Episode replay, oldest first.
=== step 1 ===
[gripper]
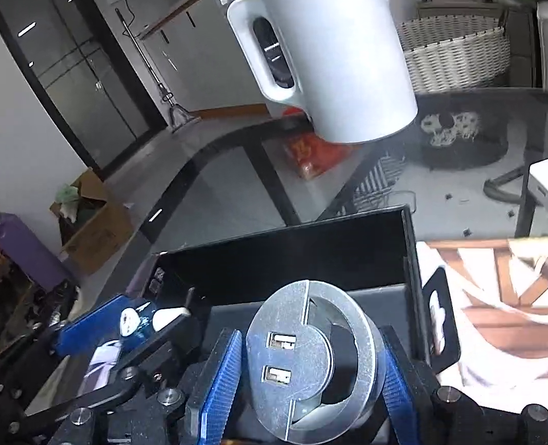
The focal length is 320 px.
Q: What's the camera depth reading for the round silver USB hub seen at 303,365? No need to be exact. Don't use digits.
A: nine centimetres
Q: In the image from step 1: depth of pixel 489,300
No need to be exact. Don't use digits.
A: sixteen centimetres
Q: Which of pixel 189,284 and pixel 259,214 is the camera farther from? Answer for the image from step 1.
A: pixel 259,214
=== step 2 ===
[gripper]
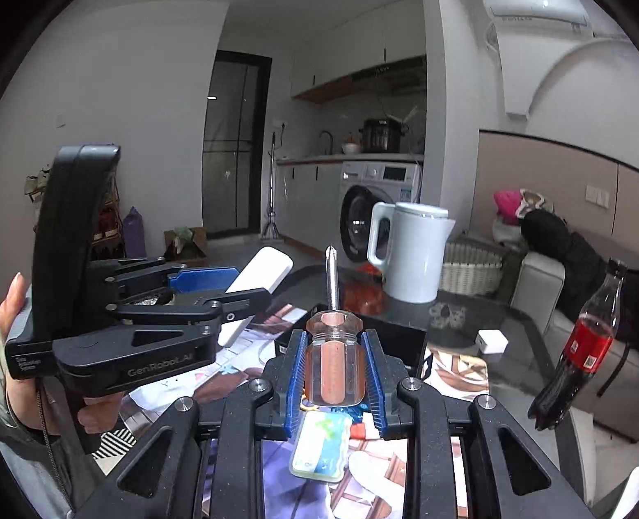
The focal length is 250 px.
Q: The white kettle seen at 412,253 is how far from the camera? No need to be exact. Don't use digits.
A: fifty-five centimetres
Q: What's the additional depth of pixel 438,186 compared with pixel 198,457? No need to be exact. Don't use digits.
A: one hundred twelve centimetres
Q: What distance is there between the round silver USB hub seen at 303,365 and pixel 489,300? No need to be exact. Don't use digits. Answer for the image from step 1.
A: fifteen centimetres
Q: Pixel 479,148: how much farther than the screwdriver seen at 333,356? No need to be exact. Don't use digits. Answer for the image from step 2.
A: one hundred twenty-five centimetres
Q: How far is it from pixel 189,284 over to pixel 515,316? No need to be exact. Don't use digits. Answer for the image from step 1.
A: twenty-three centimetres
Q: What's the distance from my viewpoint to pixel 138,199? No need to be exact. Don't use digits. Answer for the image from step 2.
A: one hundred forty-three centimetres
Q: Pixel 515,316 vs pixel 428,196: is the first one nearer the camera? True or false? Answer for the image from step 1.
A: true
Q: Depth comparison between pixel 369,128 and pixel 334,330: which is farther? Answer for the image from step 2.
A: pixel 369,128
